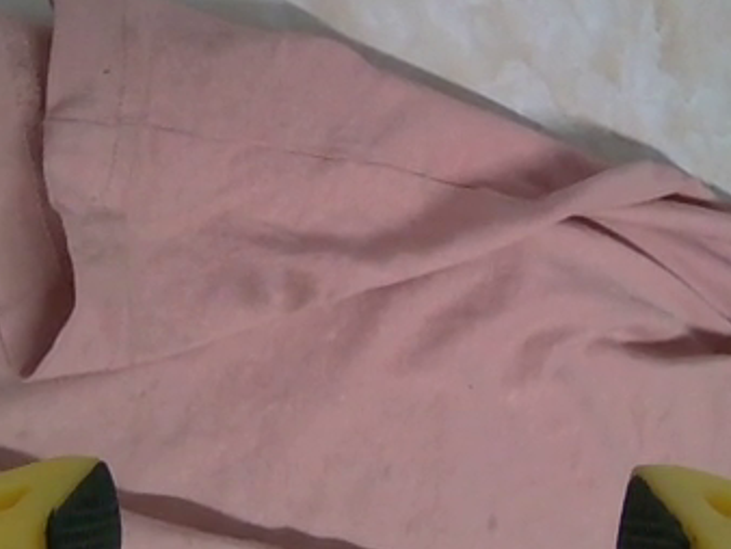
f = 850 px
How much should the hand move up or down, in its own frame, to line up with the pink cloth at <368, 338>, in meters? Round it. Down by 0.09 meters.
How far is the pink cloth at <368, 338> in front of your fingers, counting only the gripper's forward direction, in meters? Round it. Roughly 0.16 meters.
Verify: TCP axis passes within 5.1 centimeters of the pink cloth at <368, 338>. No.
